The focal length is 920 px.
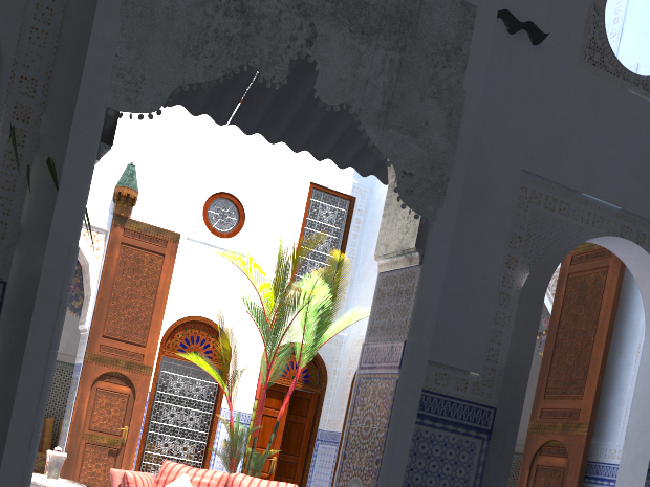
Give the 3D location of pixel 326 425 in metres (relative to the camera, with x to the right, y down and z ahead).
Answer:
(0.02, 1.63, 8.21)

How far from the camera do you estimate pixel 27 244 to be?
2.76 meters

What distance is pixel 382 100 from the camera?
9.90ft

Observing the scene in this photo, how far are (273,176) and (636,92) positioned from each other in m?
4.70

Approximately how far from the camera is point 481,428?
3402 millimetres

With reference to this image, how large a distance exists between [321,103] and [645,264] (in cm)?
157

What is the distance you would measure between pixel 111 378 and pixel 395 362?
15.8 ft

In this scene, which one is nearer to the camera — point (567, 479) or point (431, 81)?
point (431, 81)

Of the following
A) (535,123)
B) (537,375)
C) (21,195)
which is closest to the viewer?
(21,195)

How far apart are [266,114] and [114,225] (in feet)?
12.9

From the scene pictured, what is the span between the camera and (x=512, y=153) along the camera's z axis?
141 inches

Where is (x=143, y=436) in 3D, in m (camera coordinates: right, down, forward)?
(-1.51, 1.57, 7.44)

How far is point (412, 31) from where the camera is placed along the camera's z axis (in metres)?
3.10

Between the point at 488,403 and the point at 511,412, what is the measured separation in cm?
10

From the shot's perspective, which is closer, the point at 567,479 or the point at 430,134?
the point at 430,134

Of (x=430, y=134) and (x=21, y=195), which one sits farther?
(x=430, y=134)

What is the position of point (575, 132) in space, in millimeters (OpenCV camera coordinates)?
(949, -404, 3740)

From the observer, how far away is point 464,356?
3398mm

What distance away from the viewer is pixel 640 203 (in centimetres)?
386

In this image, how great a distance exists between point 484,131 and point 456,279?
0.55 m

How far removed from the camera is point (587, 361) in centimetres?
539

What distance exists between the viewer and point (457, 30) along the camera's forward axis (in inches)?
126

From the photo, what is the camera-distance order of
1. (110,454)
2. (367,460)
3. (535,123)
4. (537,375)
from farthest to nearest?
(537,375) → (110,454) → (535,123) → (367,460)
